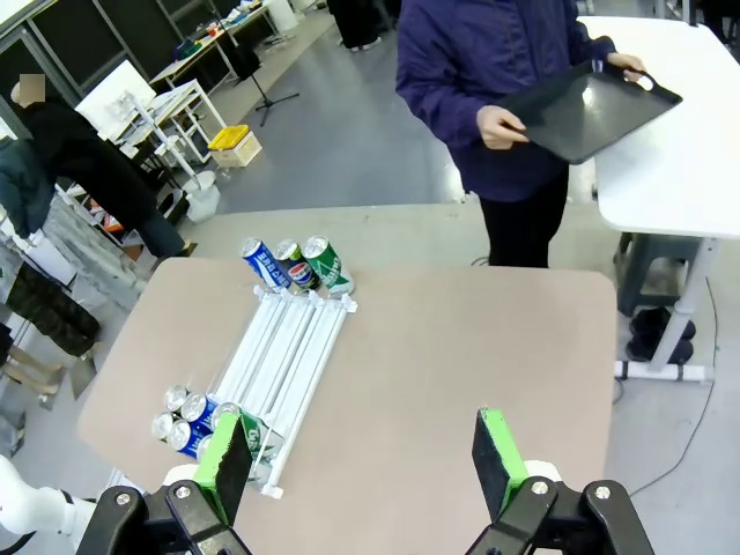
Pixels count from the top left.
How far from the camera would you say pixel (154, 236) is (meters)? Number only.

2.494

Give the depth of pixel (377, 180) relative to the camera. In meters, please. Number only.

2.484

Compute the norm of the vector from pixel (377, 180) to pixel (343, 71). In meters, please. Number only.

1.988

